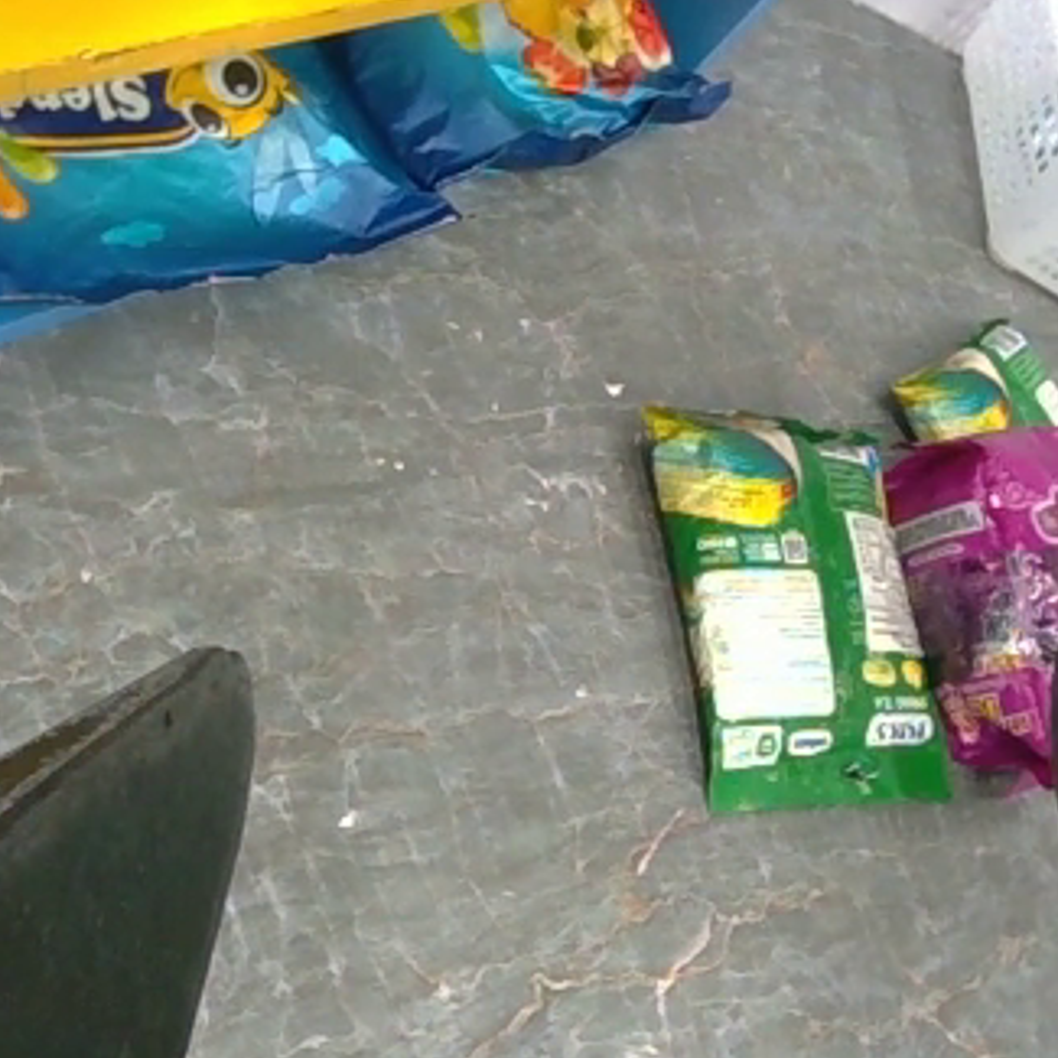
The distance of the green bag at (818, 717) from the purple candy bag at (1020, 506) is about 5 inches.
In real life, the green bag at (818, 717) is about 6 inches long.
